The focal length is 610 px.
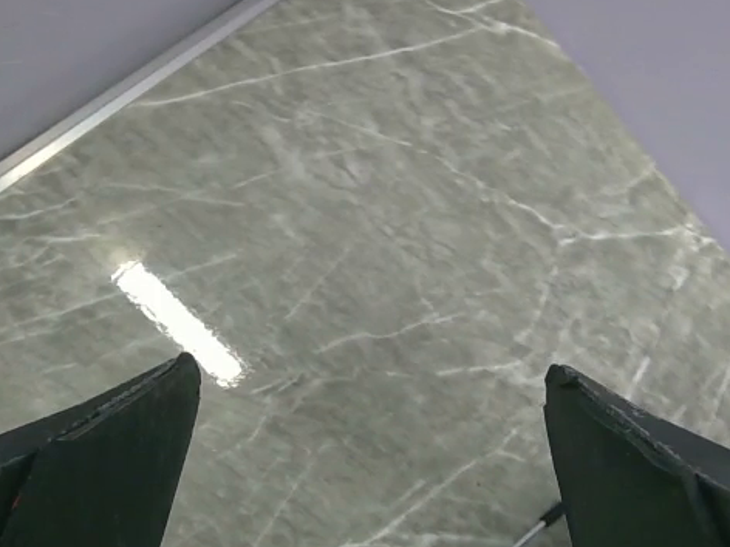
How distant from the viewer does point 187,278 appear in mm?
441

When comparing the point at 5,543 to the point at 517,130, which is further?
the point at 517,130

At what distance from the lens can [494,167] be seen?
551 mm

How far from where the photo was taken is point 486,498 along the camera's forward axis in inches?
18.96

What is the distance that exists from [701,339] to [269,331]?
43.9 cm

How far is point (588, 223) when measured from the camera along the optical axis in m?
0.576

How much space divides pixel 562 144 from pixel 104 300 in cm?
42.9

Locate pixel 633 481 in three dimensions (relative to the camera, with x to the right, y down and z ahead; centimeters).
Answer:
(4.2, 3.3, 9.1)

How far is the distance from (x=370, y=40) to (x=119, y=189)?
0.247 m

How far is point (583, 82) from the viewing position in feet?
2.004

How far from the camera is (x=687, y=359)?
584 mm

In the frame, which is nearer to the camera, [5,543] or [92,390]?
[5,543]

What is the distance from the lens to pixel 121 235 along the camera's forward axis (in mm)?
432

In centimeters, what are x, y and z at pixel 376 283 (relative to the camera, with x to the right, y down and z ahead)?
(1.0, 0.8, 48.9)

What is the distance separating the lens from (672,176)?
62.4 cm

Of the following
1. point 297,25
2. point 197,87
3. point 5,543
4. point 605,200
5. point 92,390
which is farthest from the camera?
point 605,200

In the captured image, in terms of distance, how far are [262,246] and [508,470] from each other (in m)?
0.272

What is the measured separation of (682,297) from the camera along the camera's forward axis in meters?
0.598

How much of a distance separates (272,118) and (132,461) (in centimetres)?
40.8

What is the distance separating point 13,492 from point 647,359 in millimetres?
585

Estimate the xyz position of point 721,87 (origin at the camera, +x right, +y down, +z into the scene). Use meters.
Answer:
(0.318, -0.167, 0.530)

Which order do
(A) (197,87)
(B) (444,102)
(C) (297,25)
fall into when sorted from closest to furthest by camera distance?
(A) (197,87) → (C) (297,25) → (B) (444,102)

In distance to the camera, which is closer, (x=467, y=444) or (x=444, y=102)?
(x=467, y=444)
